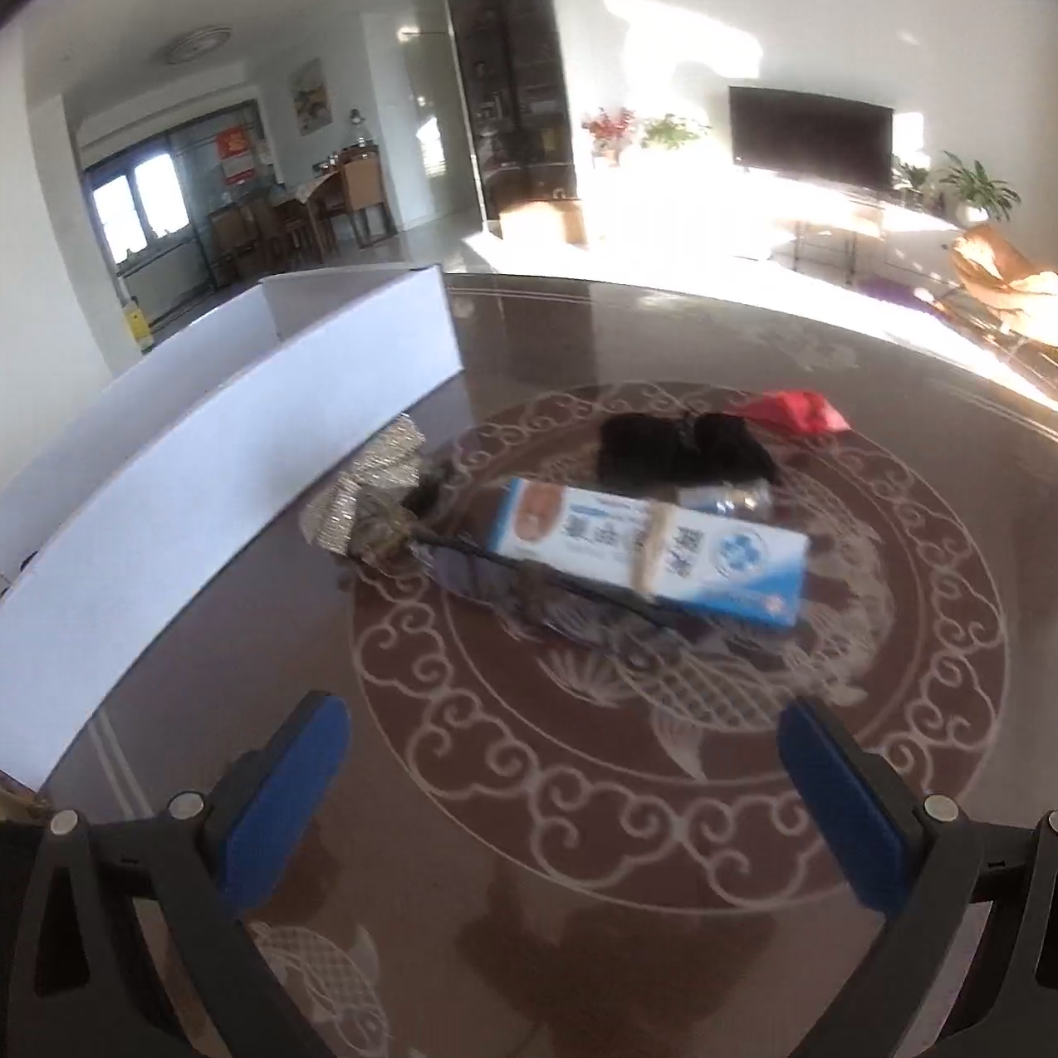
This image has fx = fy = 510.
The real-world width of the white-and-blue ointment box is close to 1.4in.
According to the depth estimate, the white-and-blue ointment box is 7.6in from the camera.
